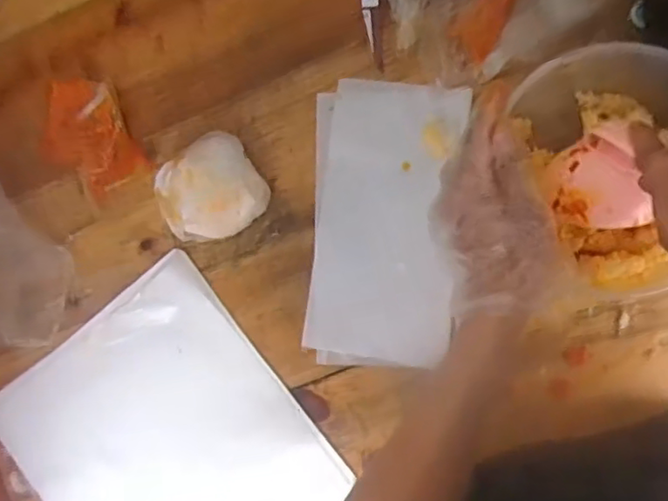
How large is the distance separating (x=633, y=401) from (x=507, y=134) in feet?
0.914

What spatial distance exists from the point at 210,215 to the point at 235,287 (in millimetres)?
77

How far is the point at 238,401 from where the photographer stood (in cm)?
57.5

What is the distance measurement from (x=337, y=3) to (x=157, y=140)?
213 mm

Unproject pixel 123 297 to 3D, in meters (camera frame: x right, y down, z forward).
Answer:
(-0.195, 0.043, 0.578)

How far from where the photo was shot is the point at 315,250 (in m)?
0.575

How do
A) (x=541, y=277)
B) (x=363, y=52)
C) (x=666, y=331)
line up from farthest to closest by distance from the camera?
(x=363, y=52) → (x=666, y=331) → (x=541, y=277)

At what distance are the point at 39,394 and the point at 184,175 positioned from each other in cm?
25.2

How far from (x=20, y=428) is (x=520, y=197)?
497 mm

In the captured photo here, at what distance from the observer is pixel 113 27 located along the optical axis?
23.79 inches

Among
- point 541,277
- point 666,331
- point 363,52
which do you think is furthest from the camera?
point 363,52

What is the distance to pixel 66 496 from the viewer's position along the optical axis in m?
0.580

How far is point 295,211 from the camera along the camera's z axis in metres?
0.578

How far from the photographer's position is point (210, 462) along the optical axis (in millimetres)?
585

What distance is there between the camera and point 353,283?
0.569m

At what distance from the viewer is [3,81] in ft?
2.045

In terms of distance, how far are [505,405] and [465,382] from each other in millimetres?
176

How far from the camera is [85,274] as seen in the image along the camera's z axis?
0.607 m

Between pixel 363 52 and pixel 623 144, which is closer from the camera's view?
pixel 623 144

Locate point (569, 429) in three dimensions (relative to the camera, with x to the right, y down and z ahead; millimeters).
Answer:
(208, 158, 551)

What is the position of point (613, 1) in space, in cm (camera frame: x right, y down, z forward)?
(24.0, -21.4, 53.6)

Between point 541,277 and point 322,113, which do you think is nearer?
point 541,277
